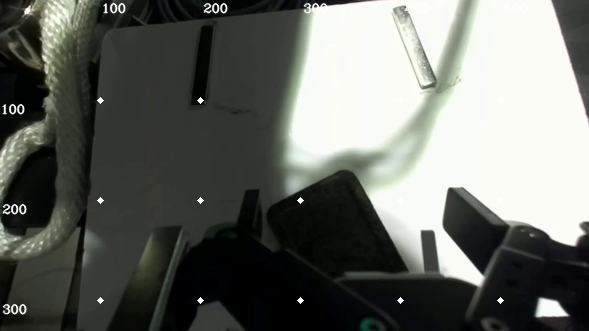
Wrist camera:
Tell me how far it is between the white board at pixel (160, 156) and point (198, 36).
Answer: distance from the white board at pixel (160, 156) to point (198, 36) is roughly 8.7cm
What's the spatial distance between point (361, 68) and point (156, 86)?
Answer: A string stretched from point (361, 68) to point (156, 86) would measure 13.7cm.
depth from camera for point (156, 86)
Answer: In this image, the depth of point (156, 86) is roughly 22.8cm.
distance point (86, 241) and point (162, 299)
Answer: The Euclidean distance from point (86, 241) to point (162, 299) measures 15.8cm.
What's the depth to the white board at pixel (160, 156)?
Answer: In this image, the depth of the white board at pixel (160, 156) is roughly 21.6cm.
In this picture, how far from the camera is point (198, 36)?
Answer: Judging by eye, point (198, 36) is 23.2cm from the camera.
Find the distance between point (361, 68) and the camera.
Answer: Relative to the camera, point (361, 68) sits at a depth of 21.7cm.
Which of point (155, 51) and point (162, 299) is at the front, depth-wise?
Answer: For point (155, 51) versus point (162, 299), closer to the camera is point (162, 299).
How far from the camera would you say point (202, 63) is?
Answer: Looking through the camera, point (202, 63) is about 22.7cm away.
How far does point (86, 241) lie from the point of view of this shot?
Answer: From the lens, point (86, 241) is about 20.8cm away.
